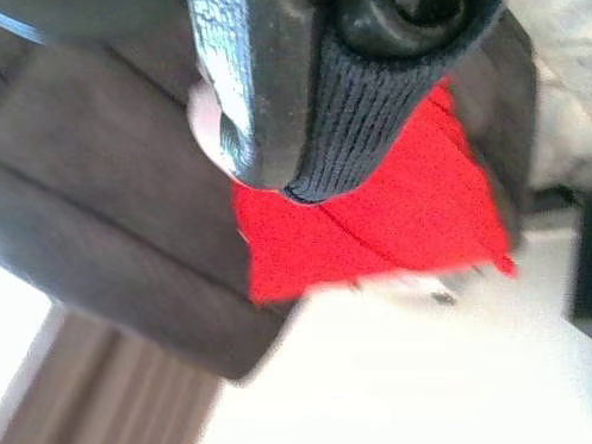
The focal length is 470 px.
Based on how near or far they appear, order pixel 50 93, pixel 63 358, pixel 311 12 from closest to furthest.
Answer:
pixel 311 12
pixel 50 93
pixel 63 358

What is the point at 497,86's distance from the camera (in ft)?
2.79

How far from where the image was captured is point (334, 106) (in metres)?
0.07

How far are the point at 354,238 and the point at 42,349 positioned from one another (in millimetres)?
743

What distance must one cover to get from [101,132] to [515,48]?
811mm

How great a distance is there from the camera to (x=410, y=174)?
2.417 feet

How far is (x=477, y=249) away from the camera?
2.447 feet

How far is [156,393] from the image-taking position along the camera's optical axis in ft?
3.88

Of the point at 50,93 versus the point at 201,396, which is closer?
the point at 50,93

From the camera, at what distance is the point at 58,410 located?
107.1cm

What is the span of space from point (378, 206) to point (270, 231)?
25.1 cm

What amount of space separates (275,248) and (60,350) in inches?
21.89

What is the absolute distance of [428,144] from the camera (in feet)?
2.33

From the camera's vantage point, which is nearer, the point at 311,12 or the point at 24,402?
the point at 311,12

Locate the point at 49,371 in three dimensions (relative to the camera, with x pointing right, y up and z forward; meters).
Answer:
(-0.552, -0.335, 1.059)

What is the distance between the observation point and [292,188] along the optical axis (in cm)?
8.7

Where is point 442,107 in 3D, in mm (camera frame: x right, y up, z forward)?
(220, 173, 715)

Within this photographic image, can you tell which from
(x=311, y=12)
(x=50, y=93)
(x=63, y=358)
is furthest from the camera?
(x=63, y=358)

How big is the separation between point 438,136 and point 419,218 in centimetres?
13.6

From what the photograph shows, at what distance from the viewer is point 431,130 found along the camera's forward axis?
0.70m

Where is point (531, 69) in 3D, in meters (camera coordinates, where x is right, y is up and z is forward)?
(0.472, 0.306, 0.948)

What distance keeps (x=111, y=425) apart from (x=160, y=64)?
83.6 centimetres

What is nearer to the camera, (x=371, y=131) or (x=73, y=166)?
(x=371, y=131)
